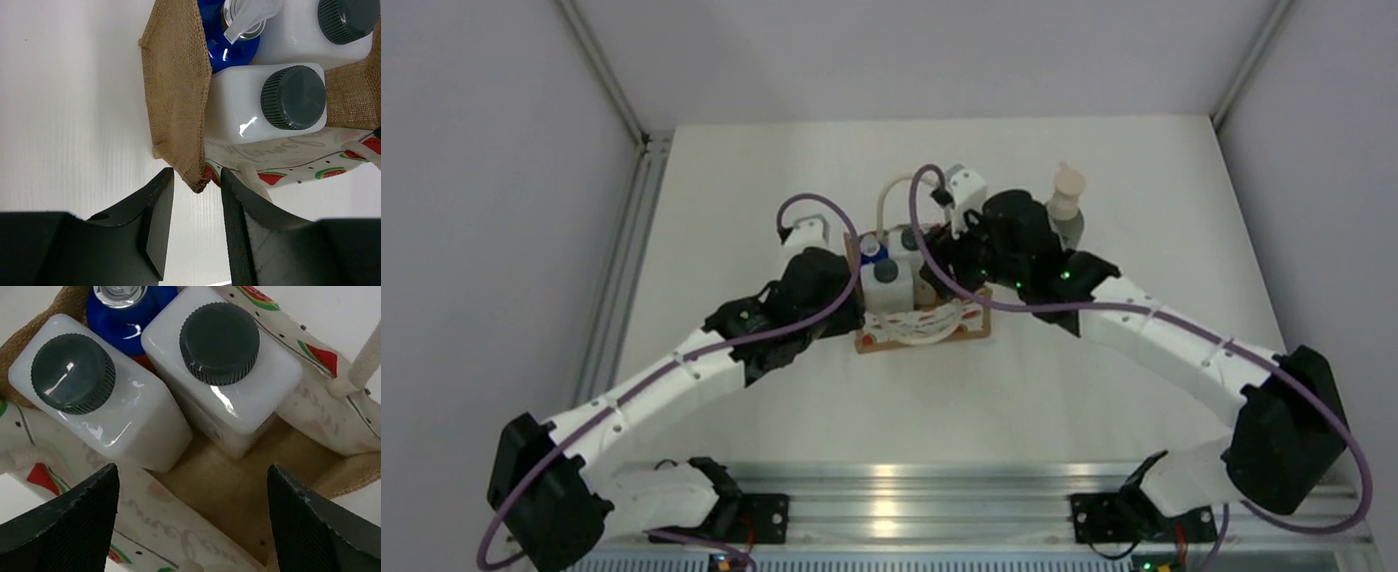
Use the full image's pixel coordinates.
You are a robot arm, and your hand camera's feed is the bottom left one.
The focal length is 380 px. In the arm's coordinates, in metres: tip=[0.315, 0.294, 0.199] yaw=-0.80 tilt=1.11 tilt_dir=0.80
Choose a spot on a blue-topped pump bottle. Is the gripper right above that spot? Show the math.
Blue-topped pump bottle: at (116, 300)
Going straight down, the gripper lands at: (205, 491)
Error right in the picture ≈ -0.039 m
Error up in the picture ≈ 0.086 m
Picture right, in the arm's axes = (cos(yaw), sin(yaw)) = (cos(-0.80), sin(-0.80)) = (0.697, -0.717)
Picture up, in the arm's axes = (-sin(yaw), cos(yaw)) = (0.717, 0.697)
Move = error right × picture right + error up × picture up = -0.039 × (0.697, -0.717) + 0.086 × (0.717, 0.697) = (0.034, 0.088) m
Target = tip + move = (0.315, 0.294) + (0.034, 0.088) = (0.349, 0.382) m
Length of the move = √(0.034² + 0.088²) = 0.094 m
Lined up (within 0.02 m)? 0.094 ≥ 0.02, so no
